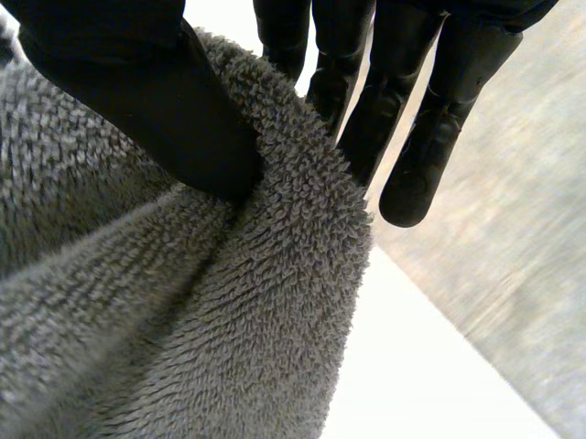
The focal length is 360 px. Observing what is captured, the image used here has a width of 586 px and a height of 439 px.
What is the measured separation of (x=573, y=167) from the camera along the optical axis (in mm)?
499

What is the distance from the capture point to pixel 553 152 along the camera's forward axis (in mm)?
520

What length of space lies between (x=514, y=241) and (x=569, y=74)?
10.04 inches

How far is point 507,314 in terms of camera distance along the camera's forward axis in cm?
53.2

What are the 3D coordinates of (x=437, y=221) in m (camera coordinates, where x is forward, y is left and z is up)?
(0.637, -0.261, -0.009)

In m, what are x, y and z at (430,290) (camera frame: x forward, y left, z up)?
(0.626, -0.245, -0.129)

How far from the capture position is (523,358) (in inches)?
19.99

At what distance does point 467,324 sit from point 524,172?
252mm

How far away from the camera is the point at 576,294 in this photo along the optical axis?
47.5 centimetres

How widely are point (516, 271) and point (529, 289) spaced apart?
3.0cm

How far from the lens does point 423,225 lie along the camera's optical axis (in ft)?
2.15

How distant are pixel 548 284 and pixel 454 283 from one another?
0.435 feet

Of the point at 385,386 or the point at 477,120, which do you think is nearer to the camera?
the point at 385,386

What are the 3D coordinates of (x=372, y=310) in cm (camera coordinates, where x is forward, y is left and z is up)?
(50.2, -11.5, -13.1)

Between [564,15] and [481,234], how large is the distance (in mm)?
349

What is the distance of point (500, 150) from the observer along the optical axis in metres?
0.57

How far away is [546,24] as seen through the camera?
55.2 centimetres

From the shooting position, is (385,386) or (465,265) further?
(465,265)

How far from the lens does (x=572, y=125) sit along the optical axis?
0.51 metres

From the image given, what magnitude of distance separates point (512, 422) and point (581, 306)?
0.577 feet
